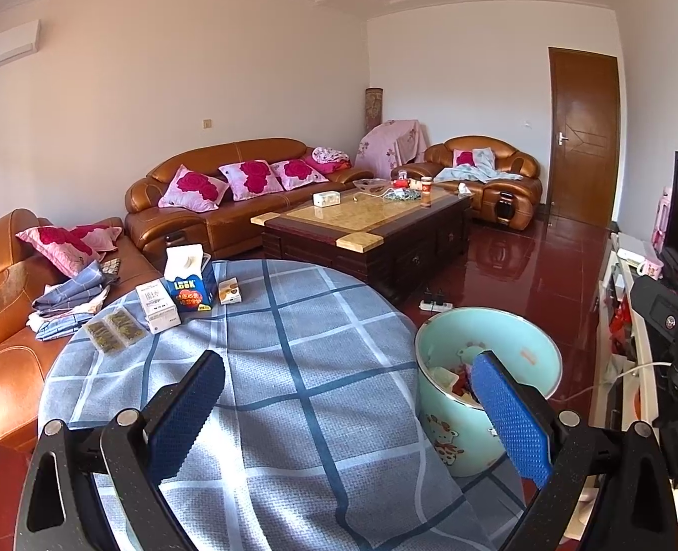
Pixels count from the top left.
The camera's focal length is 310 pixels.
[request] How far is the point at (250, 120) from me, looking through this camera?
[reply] About 2.93 m.
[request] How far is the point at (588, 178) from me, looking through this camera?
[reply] About 2.65 m.
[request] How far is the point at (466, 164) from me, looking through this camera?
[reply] About 2.81 m.
